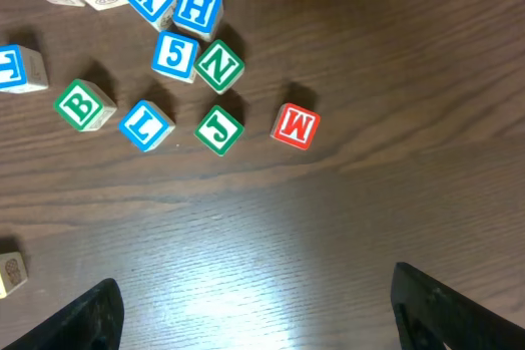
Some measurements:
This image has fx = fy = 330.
### displacement to the blue block at (147, 125), fingertip origin, gripper axes
1) 3 inches left / 0 inches up / 7 inches forward 2) 3 inches right / 0 inches up / 7 inches forward
1

### Need to know: does aligning with the red block at (297, 121) require a leftward move of the jaws?
1) Yes 2) No
2

### how far forward must the claw go to be level with the red block at (297, 121)
1) 5 inches 2) 7 inches 3) 3 inches 4) 11 inches
2

